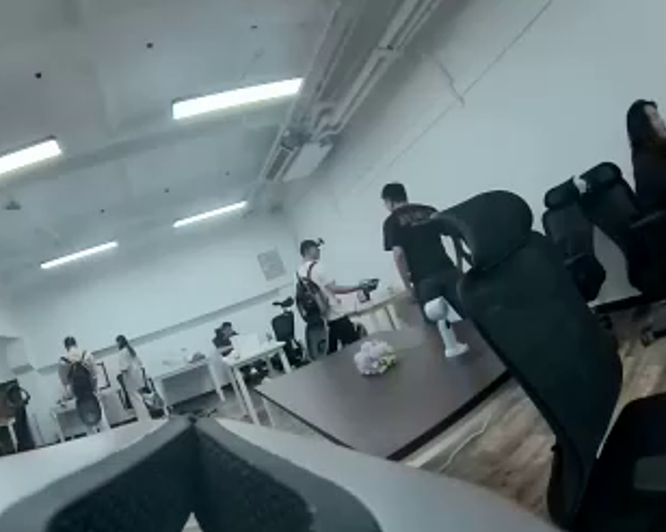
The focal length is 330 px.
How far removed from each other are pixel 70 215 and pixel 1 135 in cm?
195.8

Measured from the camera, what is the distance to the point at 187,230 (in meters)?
5.85

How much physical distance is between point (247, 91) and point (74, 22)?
1.59 m

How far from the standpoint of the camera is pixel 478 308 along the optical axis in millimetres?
650

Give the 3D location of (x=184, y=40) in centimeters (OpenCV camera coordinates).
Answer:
(-122.8, -219.2, 251.5)

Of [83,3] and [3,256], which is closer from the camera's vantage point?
[83,3]

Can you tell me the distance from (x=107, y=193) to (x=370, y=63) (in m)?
3.77

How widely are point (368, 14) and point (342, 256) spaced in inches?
139.29

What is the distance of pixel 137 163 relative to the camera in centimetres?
358.9

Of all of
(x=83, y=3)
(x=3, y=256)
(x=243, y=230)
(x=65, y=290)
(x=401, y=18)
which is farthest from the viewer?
(x=243, y=230)

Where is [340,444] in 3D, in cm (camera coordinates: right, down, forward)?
(4.0, 42.3, 76.5)

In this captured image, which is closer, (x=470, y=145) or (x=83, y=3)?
(x=83, y=3)

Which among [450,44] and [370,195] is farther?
[370,195]

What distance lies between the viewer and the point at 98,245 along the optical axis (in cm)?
397.0

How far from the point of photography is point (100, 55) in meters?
2.08

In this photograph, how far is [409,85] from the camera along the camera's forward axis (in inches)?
136.57

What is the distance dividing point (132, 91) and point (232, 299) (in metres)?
4.14

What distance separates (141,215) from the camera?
15.355 ft

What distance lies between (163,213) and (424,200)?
396.9 cm

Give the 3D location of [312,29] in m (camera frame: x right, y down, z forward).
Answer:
(-0.038, -2.578, 3.234)

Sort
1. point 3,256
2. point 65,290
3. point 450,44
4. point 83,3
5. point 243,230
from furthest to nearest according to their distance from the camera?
point 243,230, point 65,290, point 3,256, point 450,44, point 83,3

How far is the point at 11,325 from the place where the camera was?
3779 mm

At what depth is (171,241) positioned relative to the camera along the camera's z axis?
5661mm
